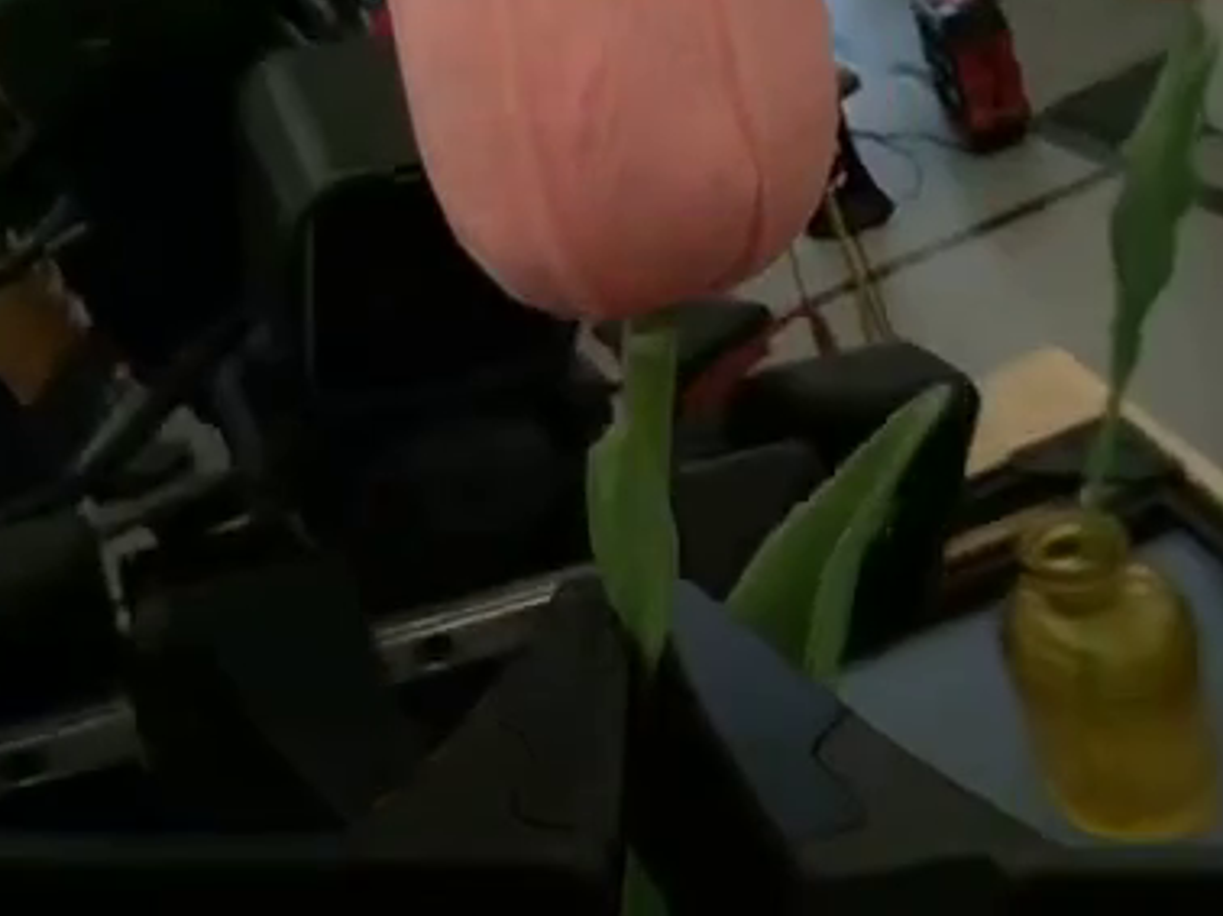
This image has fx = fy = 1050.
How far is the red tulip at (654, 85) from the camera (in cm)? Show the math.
Physical size ≈ 3.5 cm
Edges: (409, 85), (833, 85)
Apparent size = 833 - 409 = 424 px
Distance = focal length × physical size / apparent size = 1050 × 3.5 / 424 = 8.7 cm
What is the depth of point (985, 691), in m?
0.468
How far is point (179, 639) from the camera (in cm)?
13.2
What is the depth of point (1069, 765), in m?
0.386
